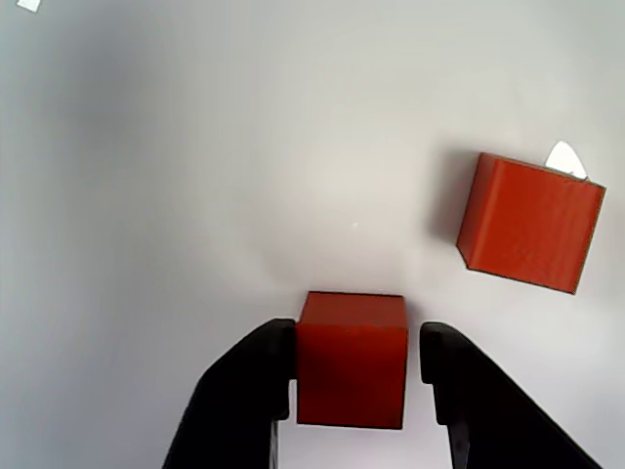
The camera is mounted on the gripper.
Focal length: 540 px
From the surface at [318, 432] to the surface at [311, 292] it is 0.04m.
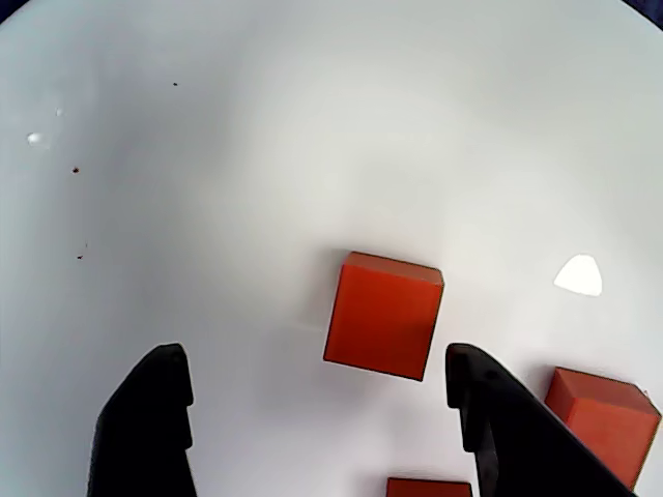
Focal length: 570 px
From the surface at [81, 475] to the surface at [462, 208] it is 0.14m.
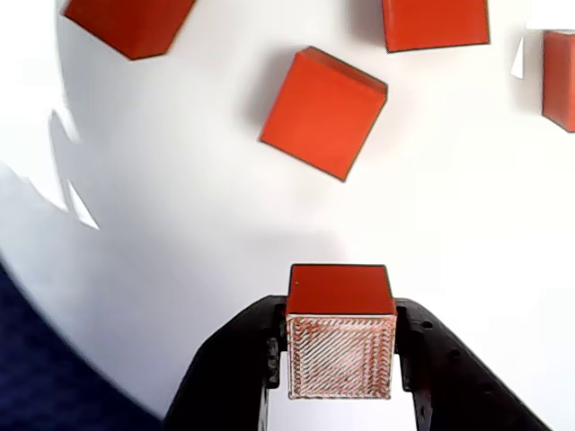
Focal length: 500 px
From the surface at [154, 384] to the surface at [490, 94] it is 0.14m.
